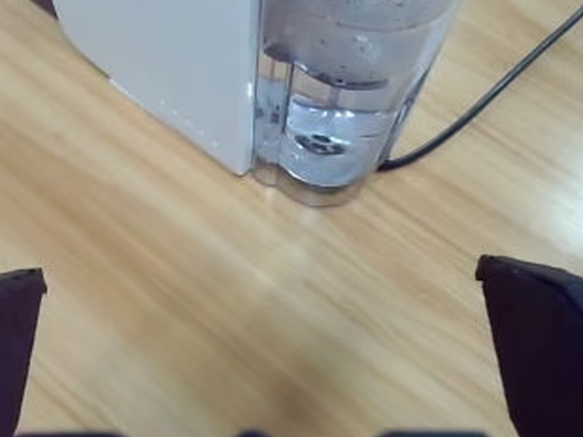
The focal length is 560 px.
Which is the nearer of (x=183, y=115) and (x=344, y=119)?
(x=344, y=119)

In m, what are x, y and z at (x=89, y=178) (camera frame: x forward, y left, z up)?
(0.367, 0.133, 0.027)

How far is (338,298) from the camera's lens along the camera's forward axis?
1.121 feet

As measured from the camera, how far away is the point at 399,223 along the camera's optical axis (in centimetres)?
37.3

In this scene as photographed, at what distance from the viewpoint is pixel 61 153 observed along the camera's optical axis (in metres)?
0.375

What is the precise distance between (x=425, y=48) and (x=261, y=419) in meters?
0.204

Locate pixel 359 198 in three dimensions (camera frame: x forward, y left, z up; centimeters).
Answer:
(38.0, -4.5, 1.2)

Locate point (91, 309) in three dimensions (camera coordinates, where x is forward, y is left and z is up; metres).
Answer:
(0.321, 0.118, -0.054)

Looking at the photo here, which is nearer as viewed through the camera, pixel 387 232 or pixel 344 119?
pixel 344 119

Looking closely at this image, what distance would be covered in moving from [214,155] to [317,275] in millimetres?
107

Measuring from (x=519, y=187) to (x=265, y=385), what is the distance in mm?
221

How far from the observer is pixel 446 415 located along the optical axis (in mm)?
311

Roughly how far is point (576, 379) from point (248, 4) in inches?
8.81

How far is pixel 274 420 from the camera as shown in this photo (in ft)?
0.977

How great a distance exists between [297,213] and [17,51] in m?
0.239

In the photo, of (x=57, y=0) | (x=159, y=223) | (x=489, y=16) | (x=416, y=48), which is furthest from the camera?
(x=489, y=16)

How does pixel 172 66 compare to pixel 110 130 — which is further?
pixel 110 130

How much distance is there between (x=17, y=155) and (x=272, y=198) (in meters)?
0.172

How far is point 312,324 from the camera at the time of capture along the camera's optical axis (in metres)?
0.331

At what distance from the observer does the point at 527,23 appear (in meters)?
0.477

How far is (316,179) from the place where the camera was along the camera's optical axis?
35.3cm

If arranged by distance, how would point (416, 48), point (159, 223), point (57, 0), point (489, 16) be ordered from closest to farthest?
point (416, 48) < point (159, 223) < point (57, 0) < point (489, 16)

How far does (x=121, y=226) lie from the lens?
351 mm
